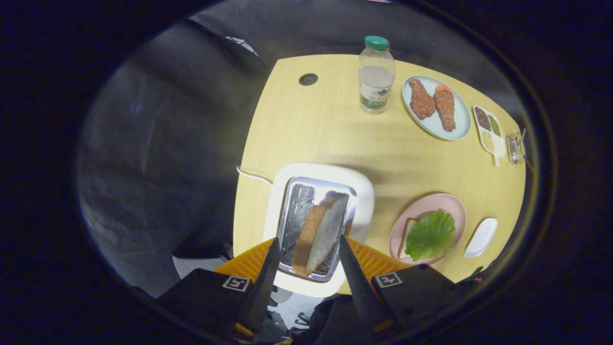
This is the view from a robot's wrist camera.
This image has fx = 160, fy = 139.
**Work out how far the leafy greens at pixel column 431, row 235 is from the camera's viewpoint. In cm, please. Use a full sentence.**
The distance between the lens and the leafy greens at pixel column 431, row 235 is 24.3 centimeters.

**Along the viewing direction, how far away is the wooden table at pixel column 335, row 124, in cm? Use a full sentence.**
Looking through the camera, the wooden table at pixel column 335, row 124 is about 33.8 centimeters away.

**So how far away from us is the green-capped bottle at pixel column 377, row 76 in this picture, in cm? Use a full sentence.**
The image puts the green-capped bottle at pixel column 377, row 76 at a depth of 17.2 centimeters.

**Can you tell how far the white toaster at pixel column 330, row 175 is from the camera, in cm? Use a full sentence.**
The camera's distance to the white toaster at pixel column 330, row 175 comes out to 16.7 centimeters.

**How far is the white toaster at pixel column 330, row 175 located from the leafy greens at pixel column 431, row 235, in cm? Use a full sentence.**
In the real scene, the white toaster at pixel column 330, row 175 and the leafy greens at pixel column 431, row 235 are separated by 28.8 centimeters, point to point.

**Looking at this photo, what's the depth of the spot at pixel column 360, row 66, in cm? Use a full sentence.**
Seen from the camera, the spot at pixel column 360, row 66 lies at a depth of 16.6 centimeters.

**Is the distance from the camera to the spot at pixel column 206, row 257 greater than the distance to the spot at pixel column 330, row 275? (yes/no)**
Yes.

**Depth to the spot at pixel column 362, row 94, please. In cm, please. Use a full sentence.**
Relative to the camera, the spot at pixel column 362, row 94 sits at a depth of 25.2 centimeters.

